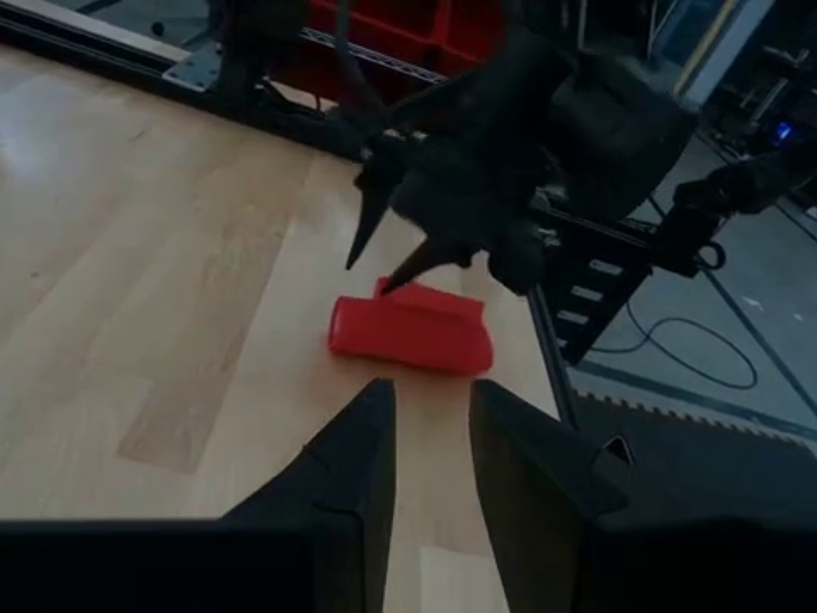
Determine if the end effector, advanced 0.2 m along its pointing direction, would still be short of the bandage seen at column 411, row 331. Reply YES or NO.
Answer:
YES
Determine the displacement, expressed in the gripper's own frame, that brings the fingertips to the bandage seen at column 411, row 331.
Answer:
right 0.009 m / down 0.099 m / forward 0.287 m
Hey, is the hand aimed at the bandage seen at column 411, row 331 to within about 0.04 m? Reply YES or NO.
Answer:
NO
